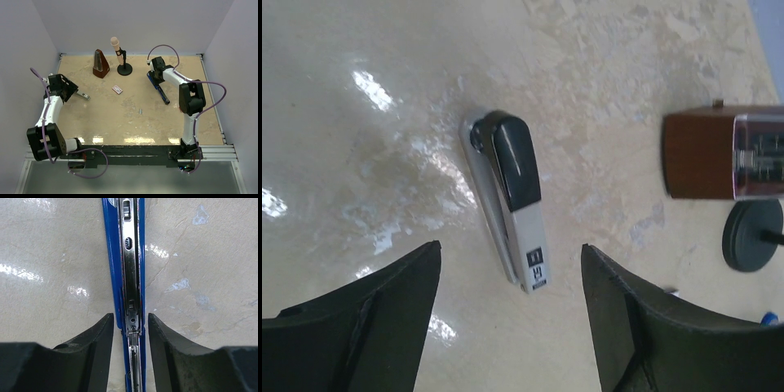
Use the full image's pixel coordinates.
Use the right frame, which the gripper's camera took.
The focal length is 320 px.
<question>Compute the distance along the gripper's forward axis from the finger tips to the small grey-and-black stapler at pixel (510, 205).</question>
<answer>6.0 centimetres.</answer>
